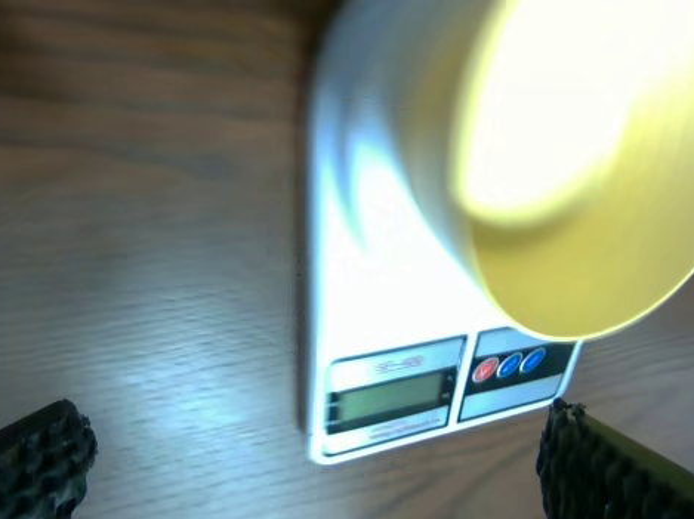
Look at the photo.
Relative to the jaws, the side-to-side position of the white scale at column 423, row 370 is 4.7 centimetres to the right.
The red button sits 15.9 centimetres from the gripper's fingertips.
The axial distance from the jaws to the white scale is 10.3 centimetres.
